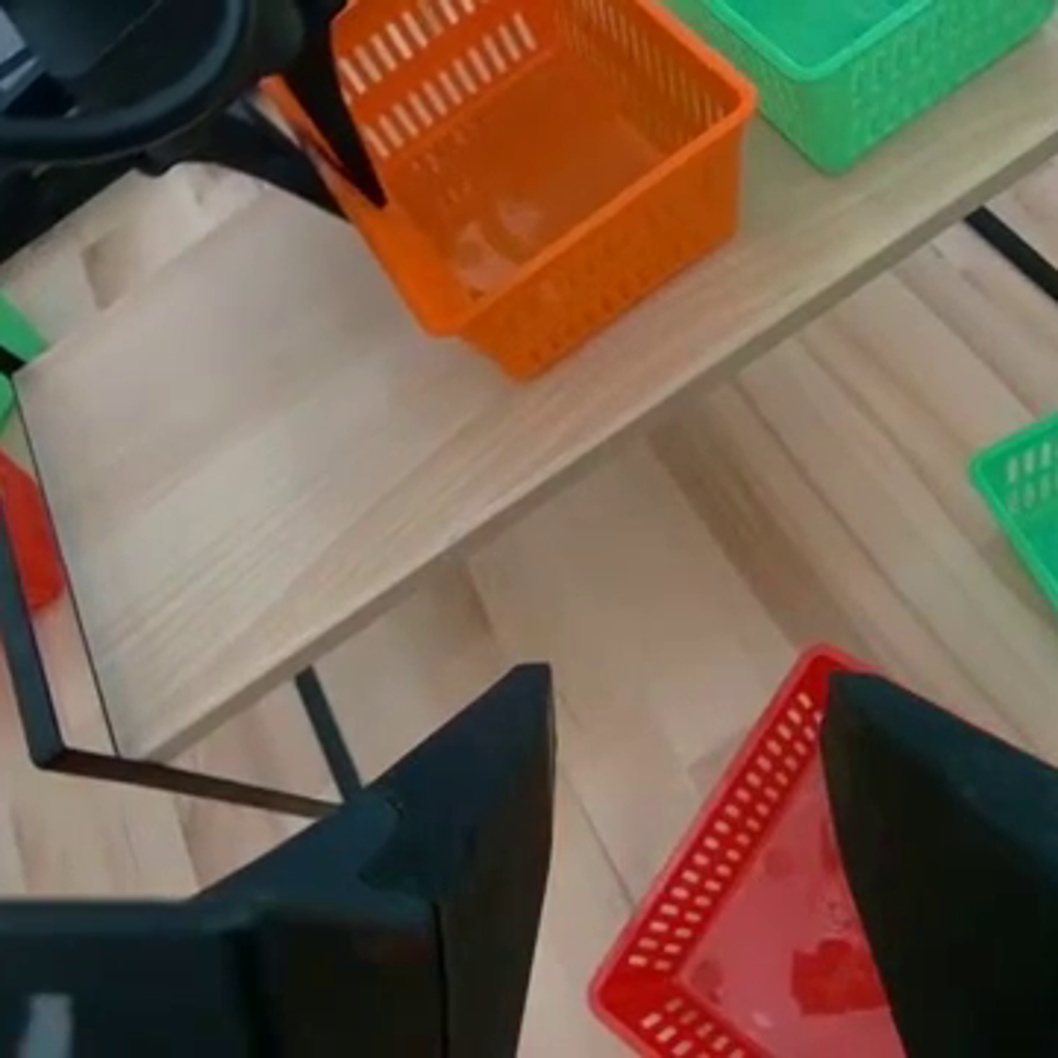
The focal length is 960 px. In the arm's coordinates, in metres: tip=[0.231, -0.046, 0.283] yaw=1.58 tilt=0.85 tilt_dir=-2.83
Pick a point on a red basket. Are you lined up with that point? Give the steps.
Red basket: pixel (739, 974)
Going straight down, the gripper lands at: (885, 893)
Offset right in the picture ≈ -0.057 m
Offset up in the picture ≈ -0.028 m
Picture right, in the arm's axes = (cos(yaw), sin(yaw)) = (cos(1.58), sin(1.58)) = (-0.009, 1.000)
Picture up, in the arm's axes = (-sin(yaw), cos(yaw)) = (-1.000, -0.009)
Move = offset right × picture right + offset up × picture up = -0.057 × (-0.009, 1.000) + (-0.028) × (-1.000, -0.009) = (0.029, -0.057) m
New position = tip + move = (0.231, -0.046) + (0.029, -0.057) = (0.260, -0.103) m
Distance to move = √(0.029² + (-0.057)²) = 0.064 m
Lined up (within 0.02 m)? 0.064 ≥ 0.02, so no
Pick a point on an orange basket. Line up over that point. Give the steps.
Orange basket: pixel (548, 113)
Going straight down, the gripper lands at: (885, 893)
Offset right in the picture ≈ -0.082 m
Offset up in the picture ≈ 0.274 m
Picture right, in the arm's axes = (cos(yaw), sin(yaw)) = (cos(1.58), sin(1.58)) = (-0.009, 1.000)
Picture up, in the arm's axes = (-sin(yaw), cos(yaw)) = (-1.000, -0.009)
Move = offset right × picture right + offset up × picture up = -0.082 × (-0.009, 1.000) + 0.274 × (-1.000, -0.009) = (-0.273, -0.084) m
New position = tip + move = (0.231, -0.046) + (-0.273, -0.084) = (-0.042, -0.130) m
Distance to move = √((-0.273)² + (-0.084)²) = 0.286 m
Lined up to begin with (within 0.02 m)? 0.286 ≥ 0.02, so no
